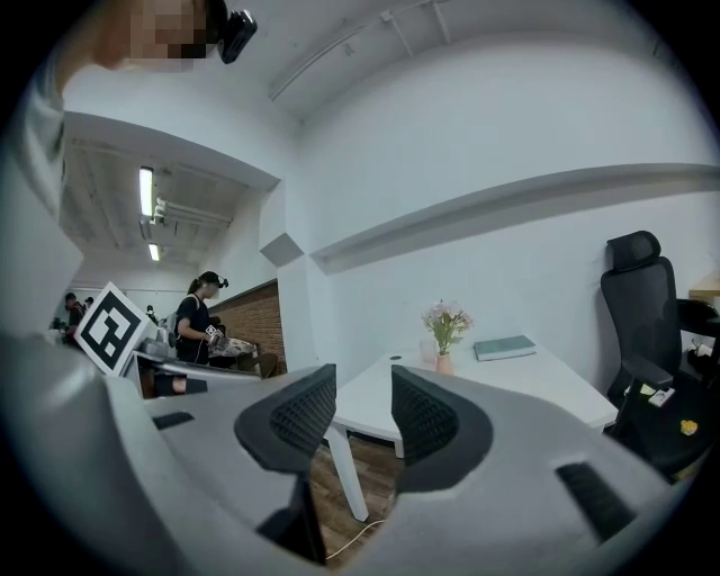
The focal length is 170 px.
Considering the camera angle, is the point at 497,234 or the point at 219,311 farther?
the point at 219,311

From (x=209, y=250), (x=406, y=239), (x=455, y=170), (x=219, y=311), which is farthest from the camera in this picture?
(x=209, y=250)

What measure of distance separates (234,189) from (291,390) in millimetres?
3539

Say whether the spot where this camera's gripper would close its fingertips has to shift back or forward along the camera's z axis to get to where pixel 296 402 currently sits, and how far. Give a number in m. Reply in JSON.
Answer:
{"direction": "back", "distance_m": 0.037}

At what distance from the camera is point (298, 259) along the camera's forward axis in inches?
48.29

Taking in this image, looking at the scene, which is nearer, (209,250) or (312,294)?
(312,294)

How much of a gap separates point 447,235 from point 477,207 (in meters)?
0.23

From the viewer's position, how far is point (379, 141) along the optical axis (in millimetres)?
919

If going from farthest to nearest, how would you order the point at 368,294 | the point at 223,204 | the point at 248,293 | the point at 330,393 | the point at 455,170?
the point at 223,204
the point at 248,293
the point at 368,294
the point at 455,170
the point at 330,393

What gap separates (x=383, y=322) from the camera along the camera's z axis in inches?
40.67

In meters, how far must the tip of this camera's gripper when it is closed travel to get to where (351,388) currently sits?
0.60

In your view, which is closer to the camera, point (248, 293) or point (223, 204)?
point (248, 293)

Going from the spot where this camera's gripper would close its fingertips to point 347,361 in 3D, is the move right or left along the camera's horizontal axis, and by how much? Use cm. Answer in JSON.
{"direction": "left", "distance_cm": 9.4}

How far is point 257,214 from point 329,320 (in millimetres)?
1804

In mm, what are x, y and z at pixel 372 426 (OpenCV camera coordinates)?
(30, 360, 350)

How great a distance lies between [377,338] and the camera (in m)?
1.05

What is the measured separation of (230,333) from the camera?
2647mm

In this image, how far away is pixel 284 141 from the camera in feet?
4.18

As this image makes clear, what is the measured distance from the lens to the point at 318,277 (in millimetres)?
1238

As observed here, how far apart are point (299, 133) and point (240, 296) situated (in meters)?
2.33

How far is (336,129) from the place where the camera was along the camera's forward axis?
1154 mm

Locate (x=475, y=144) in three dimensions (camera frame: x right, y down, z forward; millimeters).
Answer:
(577, -701, 614)

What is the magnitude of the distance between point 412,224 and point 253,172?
1.29 m

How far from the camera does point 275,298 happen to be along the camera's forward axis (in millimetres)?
1779

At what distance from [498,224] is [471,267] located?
26.7 cm

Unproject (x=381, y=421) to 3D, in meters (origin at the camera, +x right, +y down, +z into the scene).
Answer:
(0.055, 0.359, 0.368)

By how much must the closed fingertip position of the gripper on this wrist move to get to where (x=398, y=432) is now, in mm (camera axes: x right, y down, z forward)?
(95, 295, 209)
